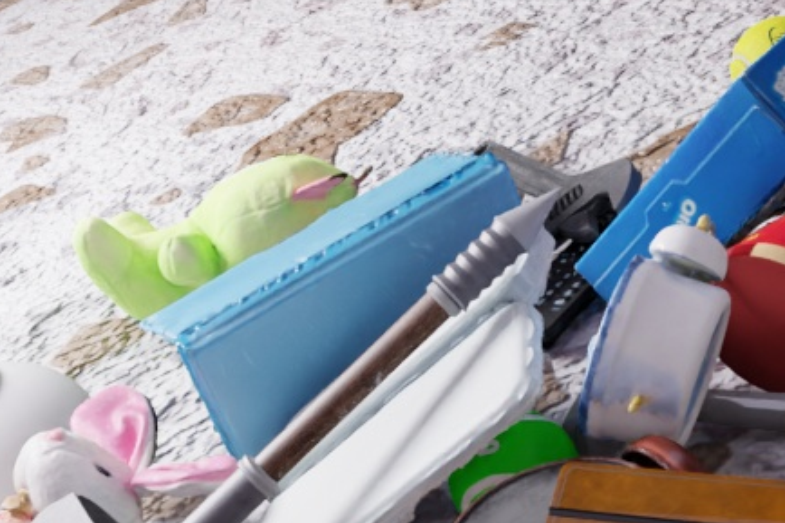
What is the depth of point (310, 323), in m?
0.976
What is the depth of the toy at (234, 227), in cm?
114.9
